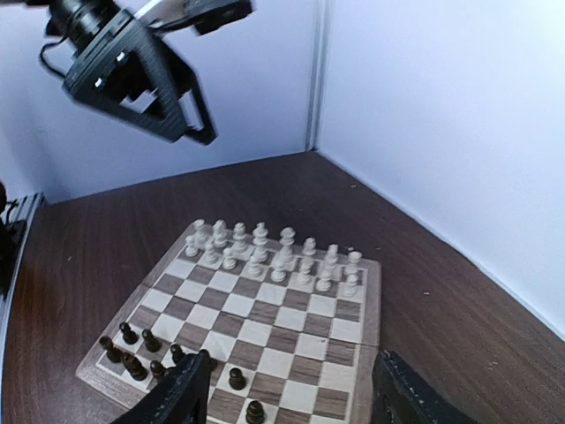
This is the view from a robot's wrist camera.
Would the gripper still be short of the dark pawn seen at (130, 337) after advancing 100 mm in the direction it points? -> Yes
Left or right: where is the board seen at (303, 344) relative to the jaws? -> right
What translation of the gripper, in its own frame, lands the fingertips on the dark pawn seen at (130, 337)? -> It's 16.4 cm left, 14.0 cm down and 12.3 cm forward.
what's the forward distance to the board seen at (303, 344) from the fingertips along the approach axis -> 14.6 cm in the pointing direction.
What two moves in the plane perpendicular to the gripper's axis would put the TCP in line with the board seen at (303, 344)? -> The in-plane displacement from the gripper axis to the board seen at (303, 344) amounts to 1.5 cm right and 15.6 cm down.
